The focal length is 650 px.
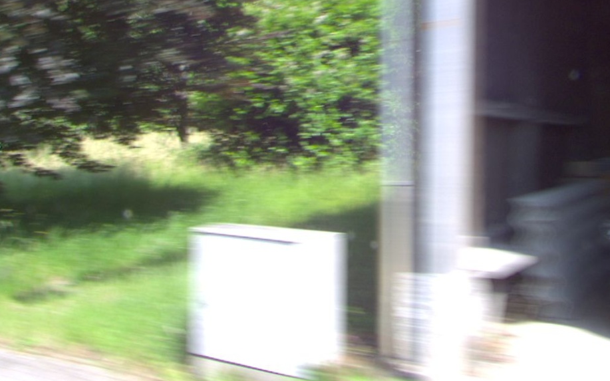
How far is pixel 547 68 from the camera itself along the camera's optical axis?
21.6 ft

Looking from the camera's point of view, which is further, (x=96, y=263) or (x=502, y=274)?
(x=96, y=263)

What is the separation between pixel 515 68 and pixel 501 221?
132cm

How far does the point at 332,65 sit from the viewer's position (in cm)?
1611

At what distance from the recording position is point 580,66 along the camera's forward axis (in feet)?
24.8

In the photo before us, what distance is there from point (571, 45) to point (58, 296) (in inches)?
244

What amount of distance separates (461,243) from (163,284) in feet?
9.02

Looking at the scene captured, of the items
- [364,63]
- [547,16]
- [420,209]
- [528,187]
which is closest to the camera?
[420,209]

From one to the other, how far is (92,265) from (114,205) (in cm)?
442

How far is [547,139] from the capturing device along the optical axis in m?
6.72

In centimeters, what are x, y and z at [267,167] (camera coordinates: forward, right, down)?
(1625, -92, -55)

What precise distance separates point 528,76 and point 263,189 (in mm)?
8940

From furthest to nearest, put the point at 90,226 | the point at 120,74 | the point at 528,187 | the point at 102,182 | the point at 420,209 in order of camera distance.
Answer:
the point at 102,182 → the point at 90,226 → the point at 120,74 → the point at 528,187 → the point at 420,209

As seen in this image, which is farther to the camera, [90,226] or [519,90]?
[90,226]

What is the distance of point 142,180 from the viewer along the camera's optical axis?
1637cm

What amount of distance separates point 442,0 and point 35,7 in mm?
5564

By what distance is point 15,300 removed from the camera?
6845 millimetres

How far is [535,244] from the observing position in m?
4.88

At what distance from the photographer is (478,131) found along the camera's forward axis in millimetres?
5022

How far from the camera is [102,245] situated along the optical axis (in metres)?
8.86

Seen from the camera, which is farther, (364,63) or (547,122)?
(364,63)

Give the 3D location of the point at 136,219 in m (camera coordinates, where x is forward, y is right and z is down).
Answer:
(10.51, -2.68, 0.43)

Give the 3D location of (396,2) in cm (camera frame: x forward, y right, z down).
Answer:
(403, 57, -112)
